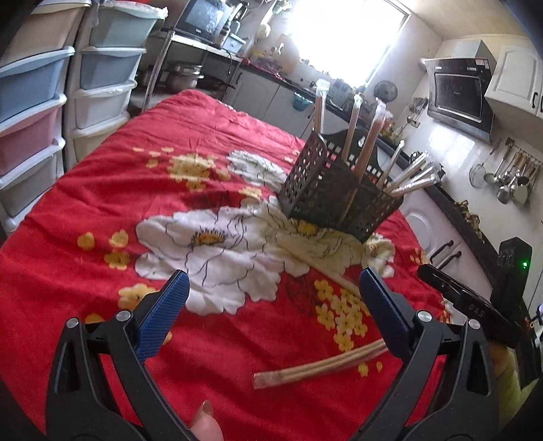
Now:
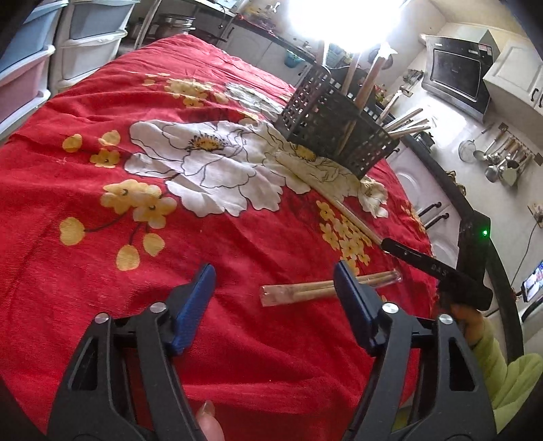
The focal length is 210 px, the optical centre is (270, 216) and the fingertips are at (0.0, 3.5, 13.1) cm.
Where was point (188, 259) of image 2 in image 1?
[190, 352]
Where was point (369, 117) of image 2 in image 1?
[371, 181]
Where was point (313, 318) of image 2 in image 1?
[299, 395]
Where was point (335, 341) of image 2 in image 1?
[320, 411]
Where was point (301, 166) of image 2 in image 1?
[301, 245]
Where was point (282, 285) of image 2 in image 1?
[273, 371]
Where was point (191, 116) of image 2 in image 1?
[194, 202]
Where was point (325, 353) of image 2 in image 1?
[310, 422]
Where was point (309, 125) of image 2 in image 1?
[309, 200]
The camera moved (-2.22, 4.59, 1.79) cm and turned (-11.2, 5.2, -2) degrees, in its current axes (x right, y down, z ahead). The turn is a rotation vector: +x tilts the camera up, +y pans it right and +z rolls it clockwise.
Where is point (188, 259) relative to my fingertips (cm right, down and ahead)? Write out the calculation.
Match in image 1: (190, 352)
Lens distortion: too large to triangulate
Estimated depth ≈ 11.1 cm
Right of the camera ≈ -4.7 cm
Down from the camera ≈ 2.4 cm
Offset = (right, down, depth) − fingertips = (-4.7, 2.4, 11.1) − (0.0, 3.5, 13.1) = (-4.7, -1.1, -2.0) cm
Between the fingers? maybe
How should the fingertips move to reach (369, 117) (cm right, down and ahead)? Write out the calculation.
Match in image 1: (371, 181)
Lens distortion: too large to triangulate
Estimated depth ≈ 25.9 cm
Right of the camera ≈ 14.5 cm
Down from the camera ≈ -14.5 cm
Offset = (right, down, depth) − fingertips = (14.5, -14.5, 25.9) − (0.0, 3.5, 13.1) = (14.5, -18.0, 12.8) cm
Between the fingers? no
